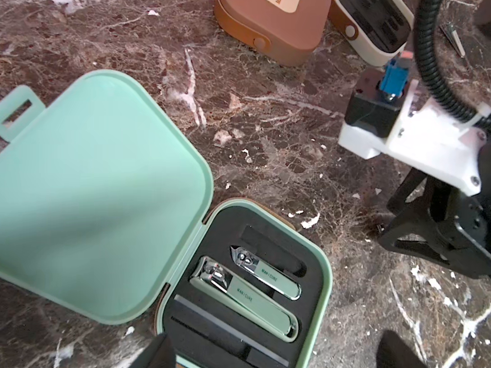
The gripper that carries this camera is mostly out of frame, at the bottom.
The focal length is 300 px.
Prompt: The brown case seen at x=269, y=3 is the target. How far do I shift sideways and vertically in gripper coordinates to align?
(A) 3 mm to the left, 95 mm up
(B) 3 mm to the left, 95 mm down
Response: A

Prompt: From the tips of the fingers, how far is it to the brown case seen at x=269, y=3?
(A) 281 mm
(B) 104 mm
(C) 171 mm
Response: A

